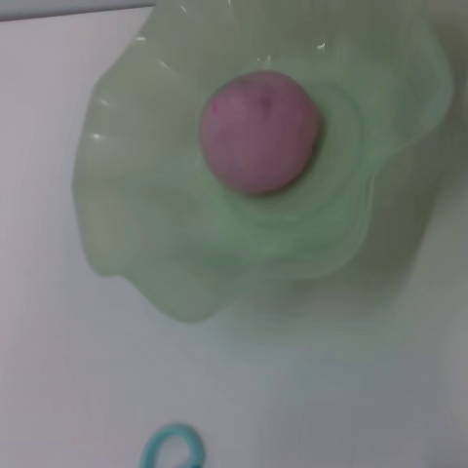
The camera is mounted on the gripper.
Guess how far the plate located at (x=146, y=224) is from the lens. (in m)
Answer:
About 0.319 m.
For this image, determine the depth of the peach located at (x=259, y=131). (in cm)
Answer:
About 29.0 cm.
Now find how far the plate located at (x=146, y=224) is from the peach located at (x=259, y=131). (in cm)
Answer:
About 8.3 cm.
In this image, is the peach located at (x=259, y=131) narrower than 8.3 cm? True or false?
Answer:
True.
